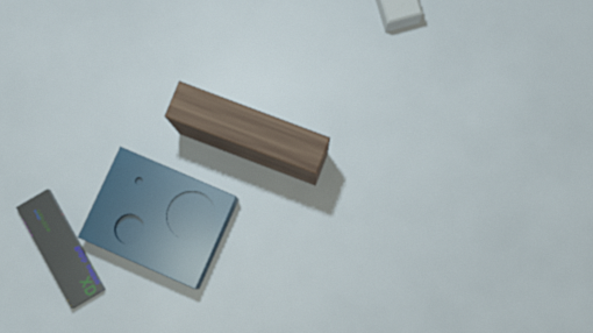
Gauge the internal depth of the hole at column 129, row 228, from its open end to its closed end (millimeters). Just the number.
8
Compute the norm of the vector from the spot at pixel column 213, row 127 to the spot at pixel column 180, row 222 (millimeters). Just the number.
78
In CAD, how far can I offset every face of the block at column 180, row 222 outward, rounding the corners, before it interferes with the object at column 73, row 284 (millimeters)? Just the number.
4
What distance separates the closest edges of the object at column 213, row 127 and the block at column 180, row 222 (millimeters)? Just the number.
25
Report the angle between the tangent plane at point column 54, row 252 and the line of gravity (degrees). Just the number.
90
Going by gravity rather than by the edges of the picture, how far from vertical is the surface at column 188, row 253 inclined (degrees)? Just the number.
90
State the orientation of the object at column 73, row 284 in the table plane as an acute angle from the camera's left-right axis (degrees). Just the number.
59
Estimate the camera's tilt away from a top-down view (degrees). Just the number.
7
